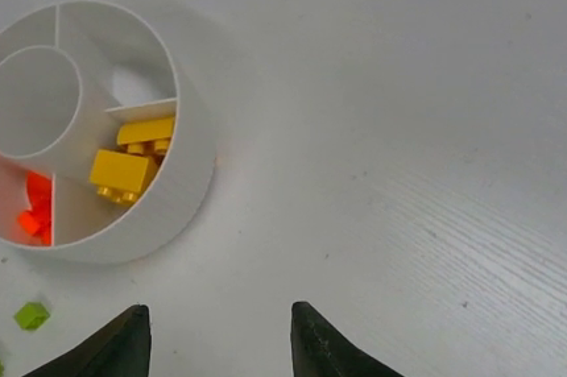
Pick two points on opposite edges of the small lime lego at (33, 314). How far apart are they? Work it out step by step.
Actual size ≈ 2.2 cm
Edges: (19, 326), (44, 306)
Apparent size = √((44 - 19)² + (326 - 306)²) = 32 px
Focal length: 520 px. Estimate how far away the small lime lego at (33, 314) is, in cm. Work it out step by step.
Depth = focal length × actual size / apparent size = 520 × 2.2 / 32 = 35.8 cm
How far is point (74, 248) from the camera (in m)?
0.27
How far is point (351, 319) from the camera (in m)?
0.32
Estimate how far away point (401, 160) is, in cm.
32.6
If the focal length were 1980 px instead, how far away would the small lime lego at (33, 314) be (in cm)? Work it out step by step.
Depth = focal length × actual size / apparent size = 1980 × 2.2 / 32 = 136.1 cm
